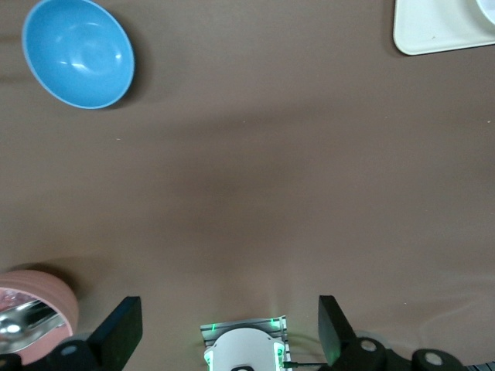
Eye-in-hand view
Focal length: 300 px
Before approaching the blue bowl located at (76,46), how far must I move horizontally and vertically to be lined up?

left 0.230 meters, up 0.236 meters

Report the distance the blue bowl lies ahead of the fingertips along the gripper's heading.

around 0.267 meters

